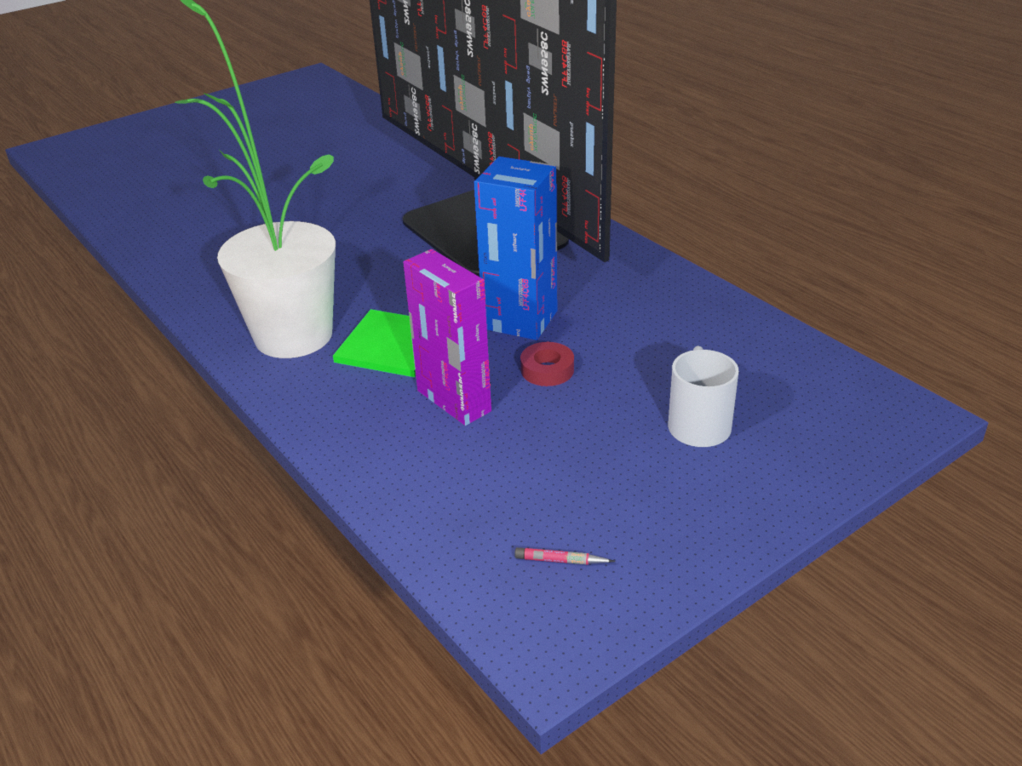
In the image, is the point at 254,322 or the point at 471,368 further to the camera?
the point at 254,322

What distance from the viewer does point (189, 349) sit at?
1.296m

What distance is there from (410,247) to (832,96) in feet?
8.981

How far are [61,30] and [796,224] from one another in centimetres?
346.8

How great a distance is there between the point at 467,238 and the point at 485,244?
0.251 meters

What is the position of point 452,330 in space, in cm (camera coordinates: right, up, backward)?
(-6.1, 5.5, -108.6)

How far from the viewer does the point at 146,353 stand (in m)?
2.577

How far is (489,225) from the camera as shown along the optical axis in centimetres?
121.2

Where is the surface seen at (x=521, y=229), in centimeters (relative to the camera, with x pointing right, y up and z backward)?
(1.2, 17.8, -119.8)

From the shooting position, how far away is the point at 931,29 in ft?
13.997

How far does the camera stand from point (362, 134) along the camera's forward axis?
180.4 cm

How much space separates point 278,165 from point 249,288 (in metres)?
0.584

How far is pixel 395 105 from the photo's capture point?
5.227ft

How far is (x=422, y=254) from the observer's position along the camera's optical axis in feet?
3.653

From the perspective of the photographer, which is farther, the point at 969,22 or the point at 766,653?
the point at 969,22

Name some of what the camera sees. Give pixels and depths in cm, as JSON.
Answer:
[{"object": "box", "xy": [518, 245], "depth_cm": 121.3}, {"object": "tile", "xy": [380, 344], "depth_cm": 127.3}]

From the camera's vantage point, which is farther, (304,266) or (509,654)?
(304,266)

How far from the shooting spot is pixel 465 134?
1442 millimetres
